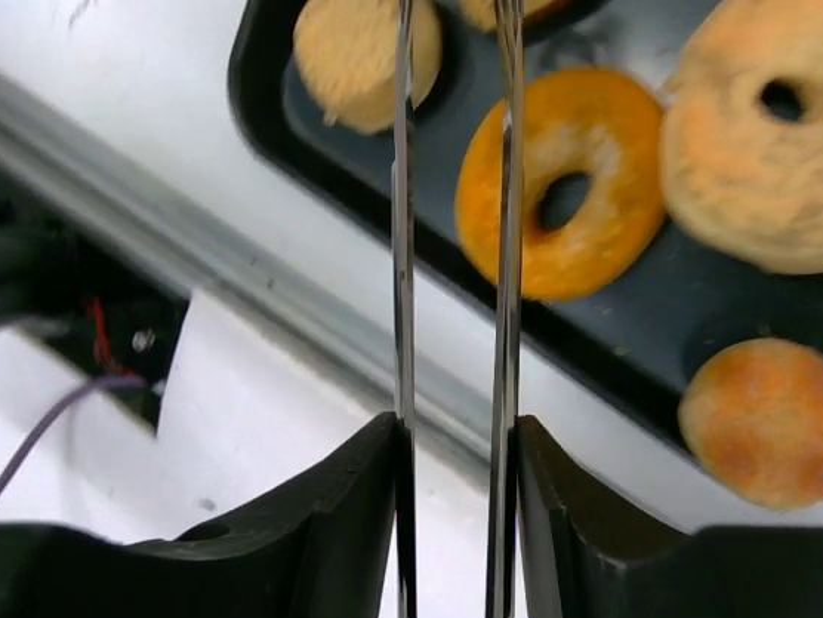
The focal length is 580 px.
Q1. Splitting the image down the middle, would the left piece hold more or less of the doughnut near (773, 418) than the right piece?
A1. Less.

Q2. If I drag the bagel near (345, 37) straight away from the doughnut, which way does it move in the image, left or right?
A2. Left.

Q3. Answer false or true: in the wrist camera view, the gripper is to the left of the bagel.
A3. False.

